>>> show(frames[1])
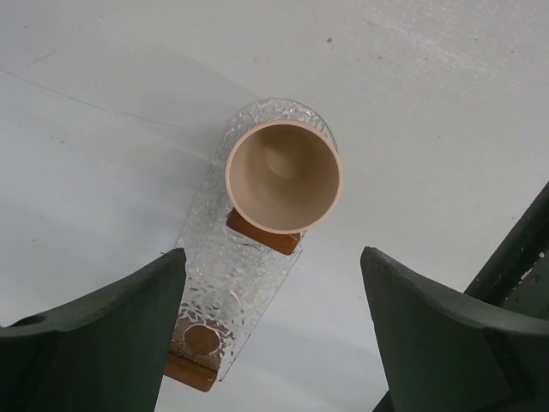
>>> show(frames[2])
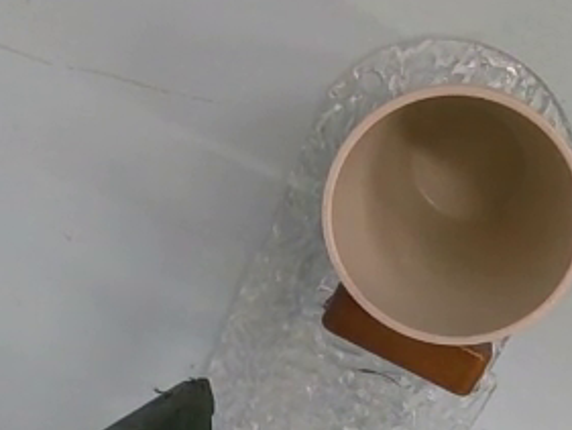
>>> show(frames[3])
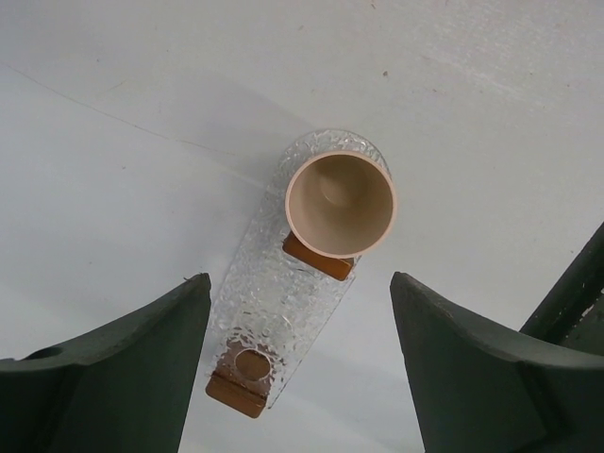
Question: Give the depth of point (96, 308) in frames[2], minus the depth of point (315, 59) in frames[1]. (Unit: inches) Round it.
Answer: 4 inches

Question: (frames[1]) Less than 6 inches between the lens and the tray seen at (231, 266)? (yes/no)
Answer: no

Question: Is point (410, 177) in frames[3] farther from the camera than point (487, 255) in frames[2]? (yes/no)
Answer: yes

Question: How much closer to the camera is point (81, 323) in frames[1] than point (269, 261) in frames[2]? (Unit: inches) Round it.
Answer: 12 inches

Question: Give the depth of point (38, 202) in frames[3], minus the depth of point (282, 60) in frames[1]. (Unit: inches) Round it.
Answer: 4 inches

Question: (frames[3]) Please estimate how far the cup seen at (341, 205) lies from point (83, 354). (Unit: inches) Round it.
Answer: 12 inches

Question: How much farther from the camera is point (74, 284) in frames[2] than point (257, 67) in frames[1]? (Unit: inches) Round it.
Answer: 3 inches

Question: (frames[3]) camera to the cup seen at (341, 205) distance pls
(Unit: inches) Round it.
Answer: 14 inches

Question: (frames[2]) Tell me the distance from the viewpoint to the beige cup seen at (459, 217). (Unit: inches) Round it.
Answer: 13 inches

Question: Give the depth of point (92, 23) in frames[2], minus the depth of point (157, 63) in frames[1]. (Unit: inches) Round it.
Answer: 2 inches

